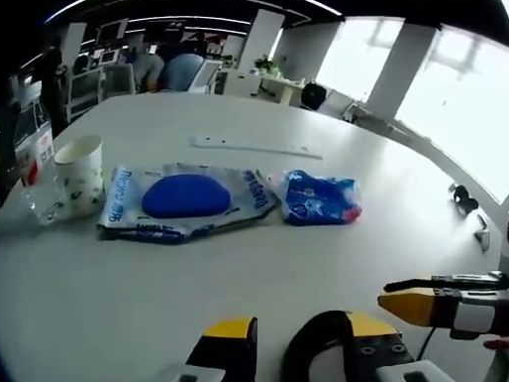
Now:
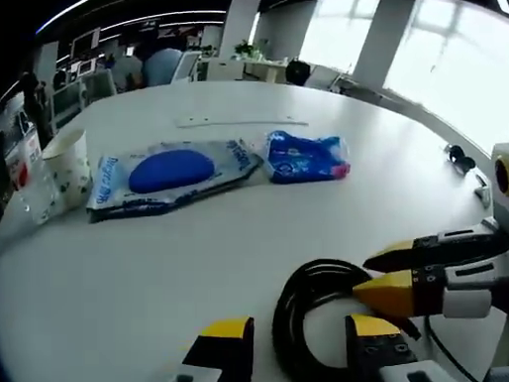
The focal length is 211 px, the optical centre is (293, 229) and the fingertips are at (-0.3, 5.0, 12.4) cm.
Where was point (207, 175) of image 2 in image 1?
[223, 207]
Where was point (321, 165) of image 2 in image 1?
[334, 207]
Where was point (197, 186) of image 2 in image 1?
[213, 220]
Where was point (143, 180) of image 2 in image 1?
[157, 203]
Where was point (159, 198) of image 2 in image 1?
[175, 227]
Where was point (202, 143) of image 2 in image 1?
[219, 170]
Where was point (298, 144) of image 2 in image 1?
[314, 184]
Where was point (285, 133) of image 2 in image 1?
[303, 172]
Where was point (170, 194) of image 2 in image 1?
[186, 225]
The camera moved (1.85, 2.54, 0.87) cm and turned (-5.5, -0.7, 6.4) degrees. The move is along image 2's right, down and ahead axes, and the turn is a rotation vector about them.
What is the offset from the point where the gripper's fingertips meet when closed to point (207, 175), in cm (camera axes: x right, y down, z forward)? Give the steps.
Match in image 1: (223, 207)
Lens distortion: too large to triangulate
Depth ~ 22.7 cm
Right of the camera ~ -10.1 cm
Down from the camera ~ -6.4 cm
Offset = (right, down, depth) - fingertips = (-10.1, -6.4, 22.7) - (-0.3, 5.0, 12.4) = (-9.8, -11.4, 10.3) cm
Between the fingers? no
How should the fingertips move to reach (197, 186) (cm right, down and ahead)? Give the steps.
Match in image 1: (213, 220)
Lens distortion: too large to triangulate
Depth ~ 21.0 cm
Right of the camera ~ -10.5 cm
Down from the camera ~ -4.7 cm
Offset = (right, down, depth) - fingertips = (-10.5, -4.7, 21.0) - (-0.3, 5.0, 12.4) = (-10.2, -9.7, 8.6) cm
Between the fingers? no
